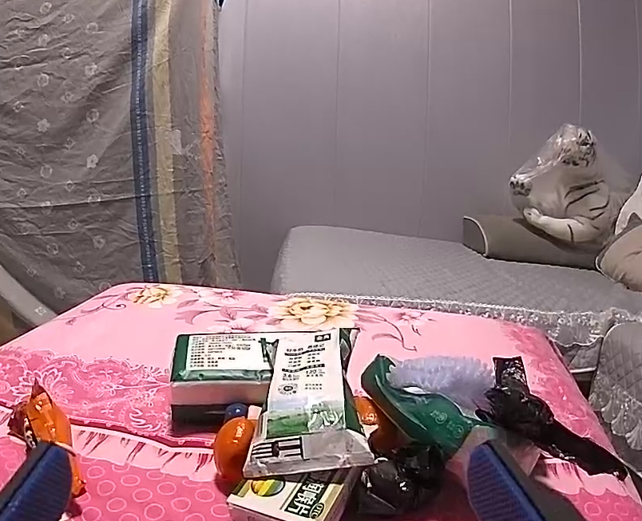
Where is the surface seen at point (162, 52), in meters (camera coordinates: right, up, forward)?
(-0.498, 0.691, 1.443)

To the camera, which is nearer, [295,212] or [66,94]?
[66,94]

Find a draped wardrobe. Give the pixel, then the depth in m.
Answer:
(49, 129), 1.460 m

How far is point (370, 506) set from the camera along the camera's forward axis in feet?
1.00

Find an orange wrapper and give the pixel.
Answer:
(43, 420)

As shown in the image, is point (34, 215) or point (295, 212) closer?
point (34, 215)

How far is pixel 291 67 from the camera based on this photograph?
199.4 centimetres

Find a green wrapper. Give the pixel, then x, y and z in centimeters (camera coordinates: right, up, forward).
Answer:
[421, 412], at (7.3, -10.7, 33.4)

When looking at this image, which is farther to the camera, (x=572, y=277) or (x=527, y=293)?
(x=572, y=277)

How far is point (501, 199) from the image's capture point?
85.51 inches

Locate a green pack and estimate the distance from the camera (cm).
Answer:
(221, 366), 42.7 cm

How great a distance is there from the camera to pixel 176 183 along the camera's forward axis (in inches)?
60.98

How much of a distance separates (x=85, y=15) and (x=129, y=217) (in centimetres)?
73.8

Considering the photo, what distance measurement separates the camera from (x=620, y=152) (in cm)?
215.4

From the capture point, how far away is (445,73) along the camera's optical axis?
203.3 centimetres

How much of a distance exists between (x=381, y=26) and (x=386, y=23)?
27mm

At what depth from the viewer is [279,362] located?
0.39 metres

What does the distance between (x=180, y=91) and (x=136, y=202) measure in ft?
1.30

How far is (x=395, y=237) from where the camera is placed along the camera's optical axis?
2063 millimetres

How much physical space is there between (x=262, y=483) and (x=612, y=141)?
2.51 m

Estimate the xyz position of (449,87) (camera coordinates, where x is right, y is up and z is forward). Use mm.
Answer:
(582, 774, 2047)
